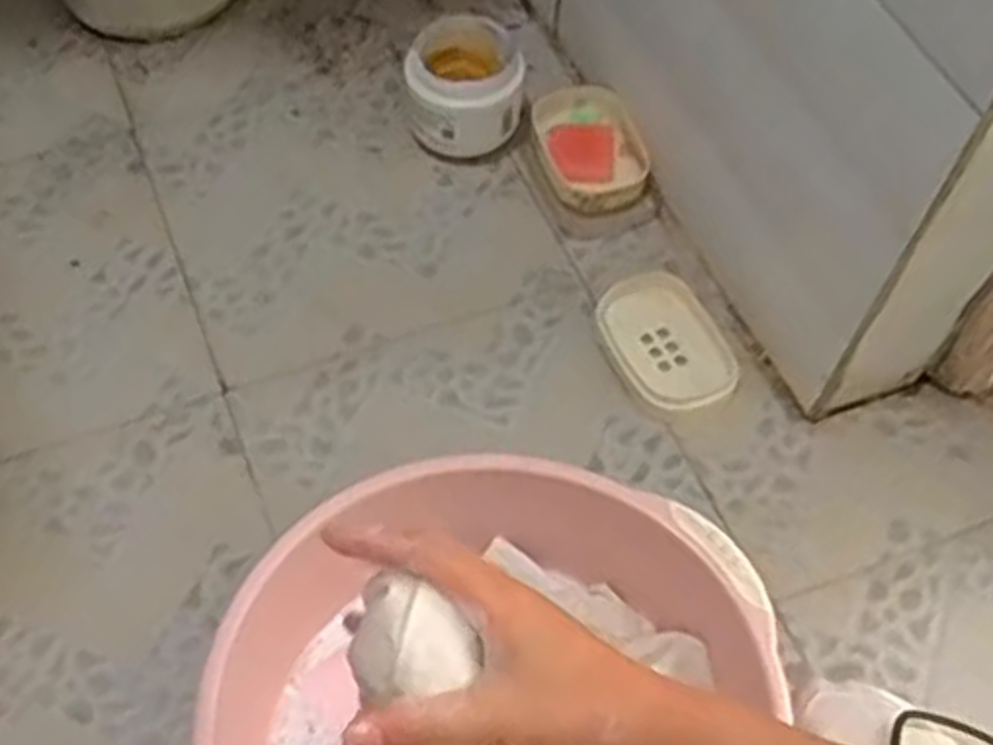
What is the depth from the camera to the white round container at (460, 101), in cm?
95.4
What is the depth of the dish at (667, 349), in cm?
85.5
